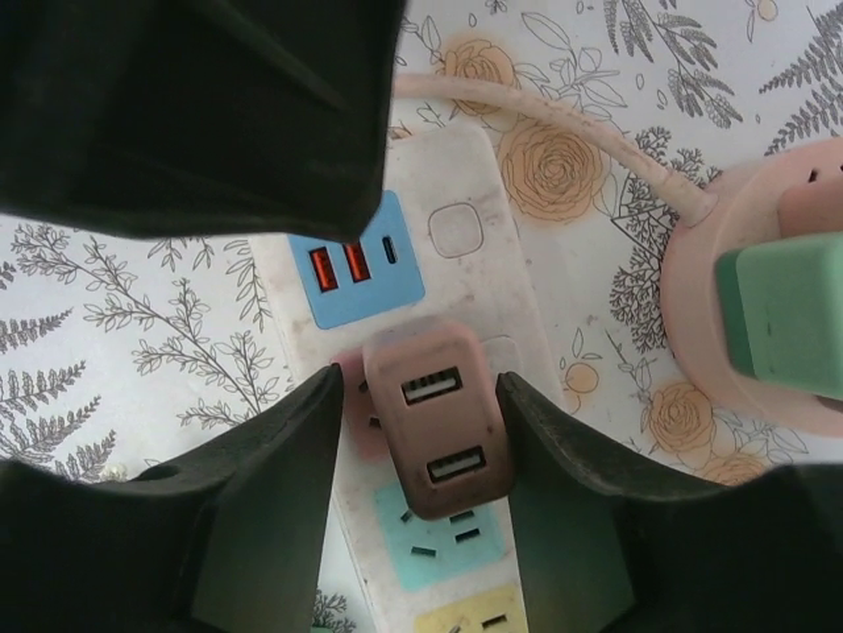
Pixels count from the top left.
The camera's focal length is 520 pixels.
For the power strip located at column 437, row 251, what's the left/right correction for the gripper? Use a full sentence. To line the gripper up with the power strip located at column 437, row 251, it needs to move 0.006 m right.
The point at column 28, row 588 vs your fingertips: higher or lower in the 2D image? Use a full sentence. In the 2D image, the point at column 28, row 588 appears lower than the fingertips.
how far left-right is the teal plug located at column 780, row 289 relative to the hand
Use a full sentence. The lateral offset of the teal plug located at column 780, row 289 from the gripper fingertips is 0.096 m right.
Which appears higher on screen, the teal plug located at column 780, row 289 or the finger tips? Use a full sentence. The teal plug located at column 780, row 289 is higher in the image.
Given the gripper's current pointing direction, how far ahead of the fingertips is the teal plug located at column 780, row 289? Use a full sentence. In the gripper's forward direction, the gap from the tips to the teal plug located at column 780, row 289 measures 0.011 m.
